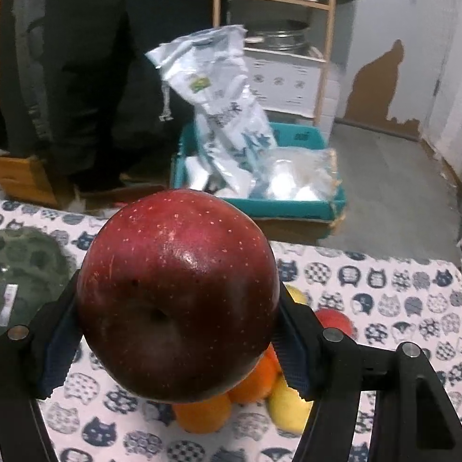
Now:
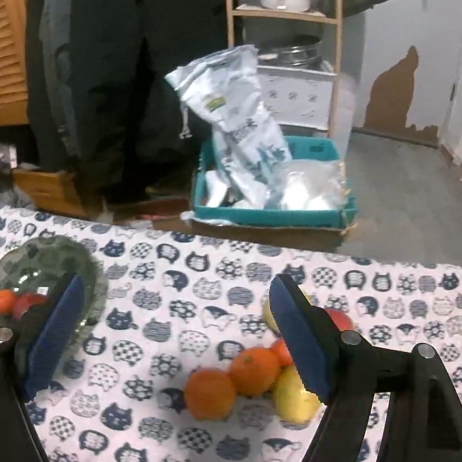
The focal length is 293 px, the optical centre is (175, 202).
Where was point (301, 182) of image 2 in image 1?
[288, 171]
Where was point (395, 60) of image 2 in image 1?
[380, 52]
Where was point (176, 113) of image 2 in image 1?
[157, 93]
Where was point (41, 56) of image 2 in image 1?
[13, 32]
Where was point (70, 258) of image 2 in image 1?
[40, 251]
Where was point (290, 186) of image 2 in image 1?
[276, 175]
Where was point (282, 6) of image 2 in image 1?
out of view
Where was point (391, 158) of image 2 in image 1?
[372, 150]
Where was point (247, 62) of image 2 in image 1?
[234, 42]
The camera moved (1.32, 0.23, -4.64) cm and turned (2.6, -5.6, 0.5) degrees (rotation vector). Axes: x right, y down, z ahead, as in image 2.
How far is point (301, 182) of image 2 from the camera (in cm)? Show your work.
In image 1: (288, 171)
Lens distortion: too large to triangulate
Depth by eye: about 57.8 cm
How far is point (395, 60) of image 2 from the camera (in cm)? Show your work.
In image 1: (380, 52)
Lens distortion: too large to triangulate
Depth by eye: about 108.1 cm
